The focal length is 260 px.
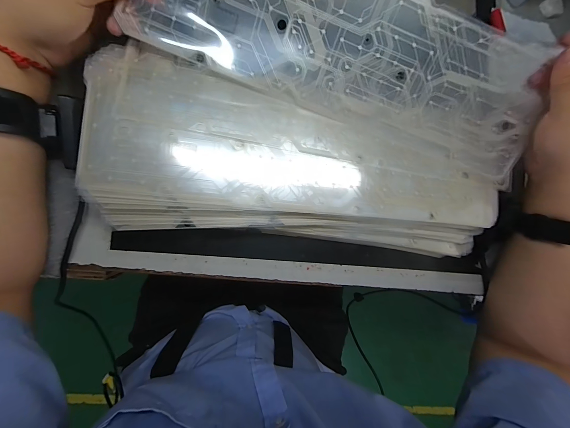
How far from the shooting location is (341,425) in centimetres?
24.1

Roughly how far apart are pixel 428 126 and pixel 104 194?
1.087 ft

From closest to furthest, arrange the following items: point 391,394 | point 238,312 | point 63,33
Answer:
point 63,33
point 238,312
point 391,394

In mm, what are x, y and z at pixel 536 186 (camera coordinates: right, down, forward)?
(278, -30, 283)

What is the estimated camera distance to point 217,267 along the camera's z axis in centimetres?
30.1

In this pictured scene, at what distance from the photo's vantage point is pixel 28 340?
0.699 ft

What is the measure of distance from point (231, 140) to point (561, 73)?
31.5cm

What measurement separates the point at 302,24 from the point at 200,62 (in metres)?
0.103

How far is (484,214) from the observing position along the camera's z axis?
11.42 inches

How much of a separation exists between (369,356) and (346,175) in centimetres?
143.2

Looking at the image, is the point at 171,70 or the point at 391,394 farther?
the point at 391,394

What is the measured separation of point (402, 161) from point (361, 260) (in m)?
0.130

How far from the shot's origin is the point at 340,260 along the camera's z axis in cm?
32.3

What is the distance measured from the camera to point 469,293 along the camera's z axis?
1.140 ft

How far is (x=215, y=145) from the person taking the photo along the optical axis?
0.253m

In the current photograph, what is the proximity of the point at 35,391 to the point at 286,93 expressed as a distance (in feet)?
1.039

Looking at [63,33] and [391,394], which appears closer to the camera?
[63,33]

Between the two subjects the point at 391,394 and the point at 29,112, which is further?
the point at 391,394

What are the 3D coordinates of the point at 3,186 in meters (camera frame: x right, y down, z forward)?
(-0.245, -0.024, 0.223)

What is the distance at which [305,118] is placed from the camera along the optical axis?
0.265 meters

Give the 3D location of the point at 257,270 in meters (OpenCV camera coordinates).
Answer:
(-0.033, 0.068, 0.308)

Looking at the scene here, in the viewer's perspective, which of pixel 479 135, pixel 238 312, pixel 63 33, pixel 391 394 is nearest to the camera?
pixel 63 33

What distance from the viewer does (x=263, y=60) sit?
0.249 metres
